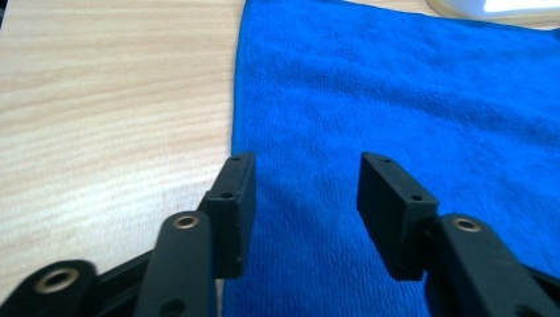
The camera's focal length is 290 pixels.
Please report the distance between the lens and the surface at [73, 58]. Measure in inches. Answer in a sentence. It's about 6.7 in away.
Guess how far the blue cloth at [410, 99] is from the lens. Measure in inches. Answer in a sentence. It's about 7.5 in away.
how far is it the blue cloth at [410, 99] to the surface at [111, 247]
Measure in inches. Answer in a sentence. I get 7.4 in.
camera to the surface at [111, 247] longer than camera to the surface at [530, 148]? Yes or no? no
How much distance separates the camera from the surface at [312, 188]? Measure in inches. Tell me briefly. Approximately 5.7 in.
Tell me which of the surface at [510, 54] and the surface at [115, 57] is more distant from the lens. Answer in a sentence. The surface at [510, 54], it's more distant.
I want to know how far the surface at [169, 24] is from the camera. Measure in inches. Tell me briefly. Close to 8.0 in.
